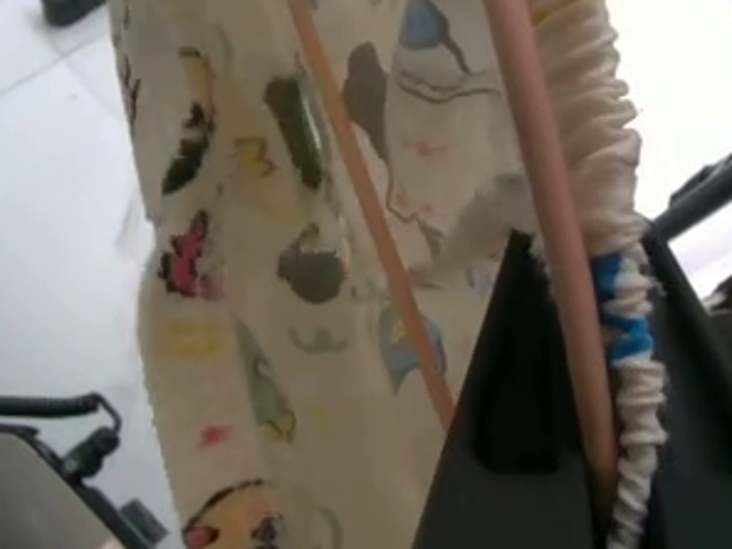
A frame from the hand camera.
distance from camera to point (654, 45):
43.6 inches
dist point (654, 45) to point (65, 438):
35.9 inches
camera depth of point (28, 72):
42.1 inches
d(point (97, 367), point (107, 280)):
4.0 inches
